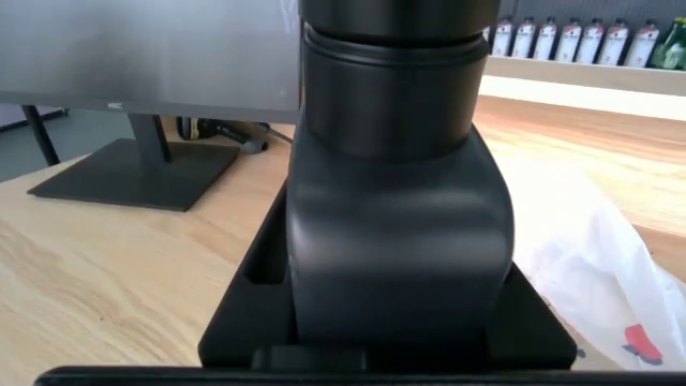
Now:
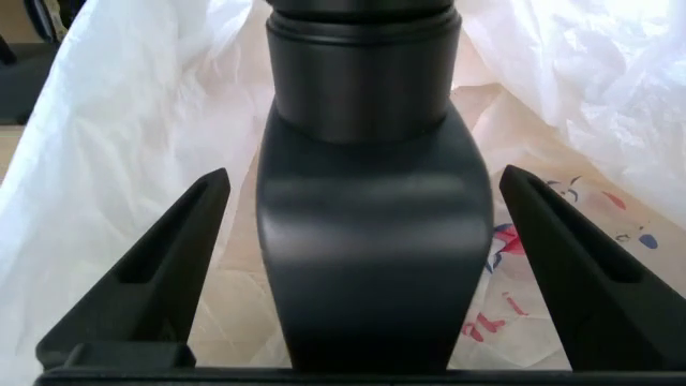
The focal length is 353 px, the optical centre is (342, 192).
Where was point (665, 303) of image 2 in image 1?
on the gripper
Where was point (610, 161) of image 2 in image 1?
[569, 307]
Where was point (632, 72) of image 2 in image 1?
[580, 259]
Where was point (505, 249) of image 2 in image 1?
hidden
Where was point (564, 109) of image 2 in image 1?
[544, 270]
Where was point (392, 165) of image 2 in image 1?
on the gripper
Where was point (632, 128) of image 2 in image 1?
[581, 290]
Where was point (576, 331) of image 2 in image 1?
out of view
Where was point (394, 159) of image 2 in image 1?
on the gripper
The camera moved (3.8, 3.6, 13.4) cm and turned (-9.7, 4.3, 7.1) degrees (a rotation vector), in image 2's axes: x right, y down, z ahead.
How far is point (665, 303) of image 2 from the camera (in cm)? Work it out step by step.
Same point in image 1: it moves with the camera, so can't triangulate
Depth by eye ≈ 6.9 cm
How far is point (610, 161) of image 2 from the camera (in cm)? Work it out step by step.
Same point in image 1: (569, 307)
Lens distortion: small
Corrected for the turn = (569, 307) rotated by (9.7, -4.3, -7.1) degrees = (535, 216)
Disparity in x = 535 − 610 = -75 px
Pixels from centre = 535 − 342 = 193 px
Depth = (focal length × move right − pixels from centre × move ahead) ÷ disparity = (353 × 3.8 − 193 × 13.4) ÷ (-75) = (1341.4 − 2586.2) ÷ (-75) = -1244.8 ÷ (-75) = 16.6 cm
